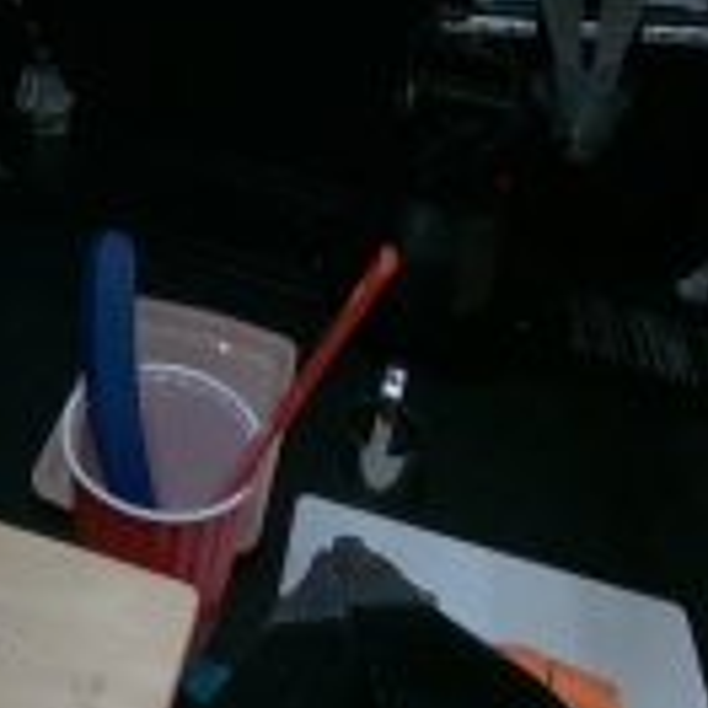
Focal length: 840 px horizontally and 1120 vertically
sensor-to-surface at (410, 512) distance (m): 0.565
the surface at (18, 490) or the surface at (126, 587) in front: surface at (126, 587)
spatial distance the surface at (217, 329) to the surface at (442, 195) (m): 0.206
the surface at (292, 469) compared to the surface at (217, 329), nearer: surface at (292, 469)
